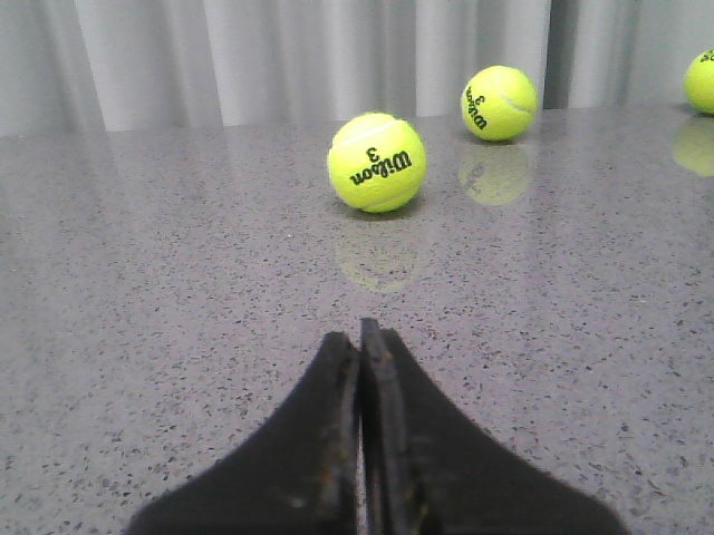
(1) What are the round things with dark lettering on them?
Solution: They are tennis balls.
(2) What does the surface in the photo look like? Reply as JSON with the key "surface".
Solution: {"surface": "shiny, speckled grey countertop"}
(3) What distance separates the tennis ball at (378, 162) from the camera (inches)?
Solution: ~13.1 inches
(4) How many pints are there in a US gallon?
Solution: There are 8 pints in a US gallon.
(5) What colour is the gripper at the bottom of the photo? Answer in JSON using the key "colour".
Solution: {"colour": "black"}
